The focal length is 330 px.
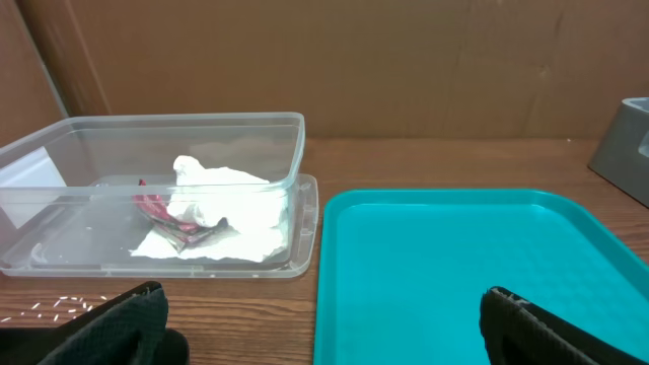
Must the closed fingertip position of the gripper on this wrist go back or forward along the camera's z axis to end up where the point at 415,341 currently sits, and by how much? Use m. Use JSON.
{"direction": "forward", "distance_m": 0.163}

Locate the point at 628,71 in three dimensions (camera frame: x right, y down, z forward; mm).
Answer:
(493, -184, 533)

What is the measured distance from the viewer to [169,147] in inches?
17.58

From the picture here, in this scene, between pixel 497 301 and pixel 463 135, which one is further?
pixel 463 135

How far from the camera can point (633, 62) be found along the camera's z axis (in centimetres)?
52.6

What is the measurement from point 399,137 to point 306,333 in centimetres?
42.5

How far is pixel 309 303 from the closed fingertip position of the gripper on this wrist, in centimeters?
21.4

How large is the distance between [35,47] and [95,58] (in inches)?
4.21

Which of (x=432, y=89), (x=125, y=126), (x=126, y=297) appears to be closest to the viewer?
(x=126, y=297)

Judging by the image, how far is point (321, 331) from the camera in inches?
10.04

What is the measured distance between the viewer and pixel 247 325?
276 millimetres

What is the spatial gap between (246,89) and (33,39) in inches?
15.30

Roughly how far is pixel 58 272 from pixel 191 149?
202 mm

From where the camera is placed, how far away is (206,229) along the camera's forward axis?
329 mm

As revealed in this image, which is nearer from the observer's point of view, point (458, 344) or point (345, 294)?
point (458, 344)

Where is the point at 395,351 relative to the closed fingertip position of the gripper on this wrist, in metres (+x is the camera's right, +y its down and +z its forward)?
(0.054, 0.095, 0.157)

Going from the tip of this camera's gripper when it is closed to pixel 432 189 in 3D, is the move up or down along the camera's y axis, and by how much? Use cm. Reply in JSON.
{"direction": "up", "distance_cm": 2.7}

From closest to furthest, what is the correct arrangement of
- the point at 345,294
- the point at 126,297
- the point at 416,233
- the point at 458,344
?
the point at 126,297, the point at 458,344, the point at 345,294, the point at 416,233

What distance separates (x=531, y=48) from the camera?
1.696ft

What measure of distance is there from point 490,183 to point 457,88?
0.597ft

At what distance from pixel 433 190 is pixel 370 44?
0.854 ft

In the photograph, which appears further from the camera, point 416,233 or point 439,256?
point 416,233

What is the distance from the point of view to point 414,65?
0.54 m

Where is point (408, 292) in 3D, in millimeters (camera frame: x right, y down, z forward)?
(75, 99, 300)

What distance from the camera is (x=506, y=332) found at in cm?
8.3

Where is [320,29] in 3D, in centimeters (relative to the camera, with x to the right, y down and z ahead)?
(-0.9, -24.4, 51.8)

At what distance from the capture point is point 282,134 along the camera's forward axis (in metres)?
0.43
